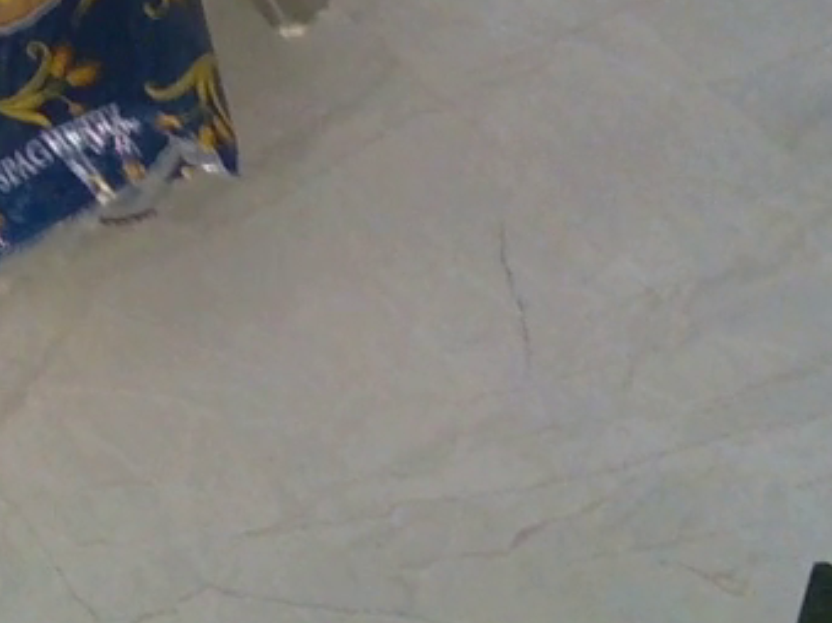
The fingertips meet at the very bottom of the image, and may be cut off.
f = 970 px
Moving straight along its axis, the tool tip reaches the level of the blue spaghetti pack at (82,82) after 15.7cm.
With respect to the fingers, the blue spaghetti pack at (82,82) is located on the left.
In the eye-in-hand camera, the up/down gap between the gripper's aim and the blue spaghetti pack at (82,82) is 0.8cm up.
